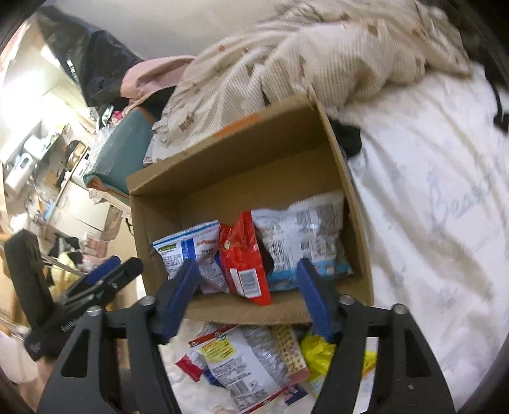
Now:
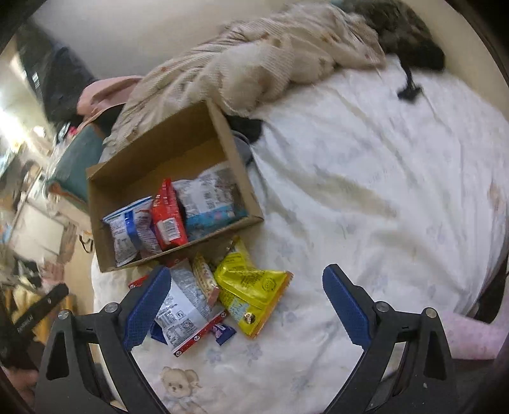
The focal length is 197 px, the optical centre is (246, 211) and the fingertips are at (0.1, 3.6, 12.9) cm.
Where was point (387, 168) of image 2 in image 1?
[494, 233]
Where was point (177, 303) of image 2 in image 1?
[252, 372]
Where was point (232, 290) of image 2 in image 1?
[321, 369]
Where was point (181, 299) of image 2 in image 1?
[256, 368]
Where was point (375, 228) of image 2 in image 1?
[470, 308]
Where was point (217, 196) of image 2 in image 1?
[317, 247]
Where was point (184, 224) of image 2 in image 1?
[267, 278]
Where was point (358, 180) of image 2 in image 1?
[470, 247]
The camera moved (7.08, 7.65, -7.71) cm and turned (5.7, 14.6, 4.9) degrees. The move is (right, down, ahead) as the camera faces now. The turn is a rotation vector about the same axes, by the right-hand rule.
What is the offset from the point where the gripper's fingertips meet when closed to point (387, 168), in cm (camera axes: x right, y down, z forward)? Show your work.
Match in image 1: (494, 233)
Lens distortion: too large to triangulate
Depth ≈ 22.9 cm
Right of the camera ≈ 20.7 cm
Down from the camera ≈ -6.3 cm
Offset = (right, down, depth) − fingertips = (20.7, -6.3, 22.9) − (0.1, 3.6, 12.9) = (20.6, -9.9, 10.0) cm
Between the fingers? no
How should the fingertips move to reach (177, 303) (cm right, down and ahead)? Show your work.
Match in image 1: (252, 372)
Lens distortion: too large to triangulate
Depth ≈ 21.9 cm
Right of the camera ≈ -8.7 cm
Down from the camera ≈ 11.7 cm
Offset = (right, down, depth) − fingertips = (-8.7, 11.7, 21.9) − (0.1, 3.6, 12.9) = (-8.8, 8.1, 9.0) cm
Between the fingers? no
